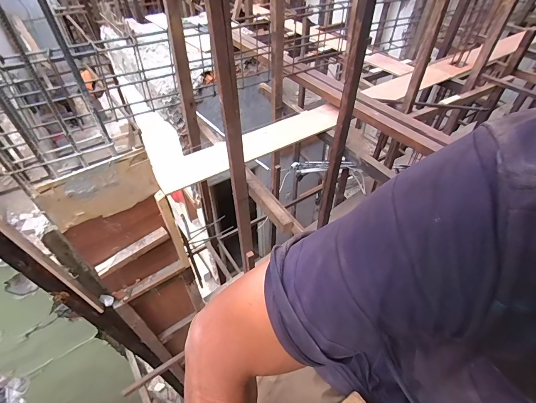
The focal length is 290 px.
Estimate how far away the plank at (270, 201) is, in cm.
128.0
